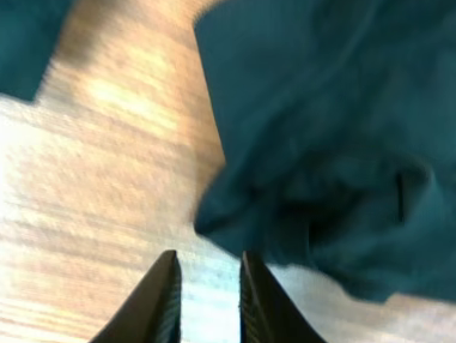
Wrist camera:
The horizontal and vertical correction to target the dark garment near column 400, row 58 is 0.112 metres right and 0.010 metres up.
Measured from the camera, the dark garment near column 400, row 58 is 0.231 metres away.
